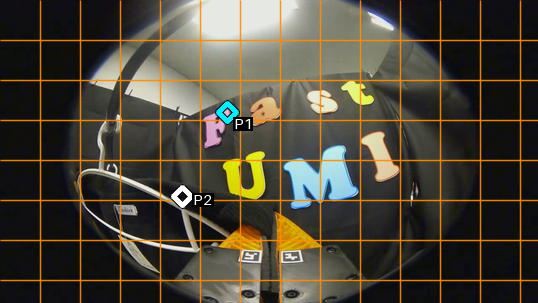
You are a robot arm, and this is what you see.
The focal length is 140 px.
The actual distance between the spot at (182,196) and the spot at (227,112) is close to 104 cm.
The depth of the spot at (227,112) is 102 cm.
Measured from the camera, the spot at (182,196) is 12 cm away.
